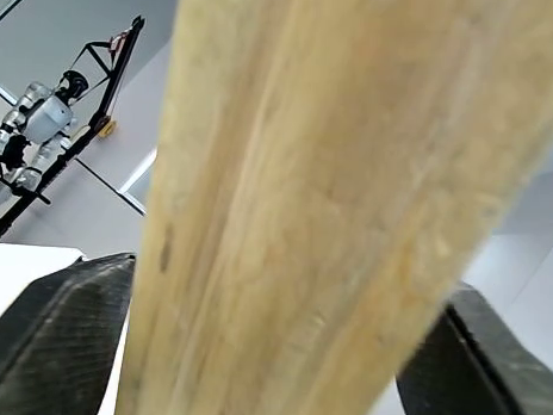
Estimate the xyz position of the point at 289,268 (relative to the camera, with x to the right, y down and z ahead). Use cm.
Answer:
(0.2, 1.1, 6.3)

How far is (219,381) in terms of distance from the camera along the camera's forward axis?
7.0cm

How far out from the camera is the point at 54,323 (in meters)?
0.06

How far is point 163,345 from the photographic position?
72 millimetres

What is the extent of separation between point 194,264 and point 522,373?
0.187 feet

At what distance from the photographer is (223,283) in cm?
6.7

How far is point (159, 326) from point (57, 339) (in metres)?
0.02

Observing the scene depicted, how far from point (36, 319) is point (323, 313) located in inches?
1.92

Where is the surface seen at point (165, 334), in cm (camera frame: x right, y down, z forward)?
(-2.3, 2.6, 7.1)

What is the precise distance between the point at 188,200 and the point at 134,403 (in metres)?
0.05

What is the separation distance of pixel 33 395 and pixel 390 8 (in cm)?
7.8

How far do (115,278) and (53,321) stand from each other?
2.0 centimetres

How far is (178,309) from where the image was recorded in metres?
0.07

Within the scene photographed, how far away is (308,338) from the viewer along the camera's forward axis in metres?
0.07

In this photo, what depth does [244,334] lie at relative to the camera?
0.221 feet

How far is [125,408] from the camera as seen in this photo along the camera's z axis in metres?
0.07

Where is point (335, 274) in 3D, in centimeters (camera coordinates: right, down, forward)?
(1.0, 1.2, 6.2)

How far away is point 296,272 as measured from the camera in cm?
6.3
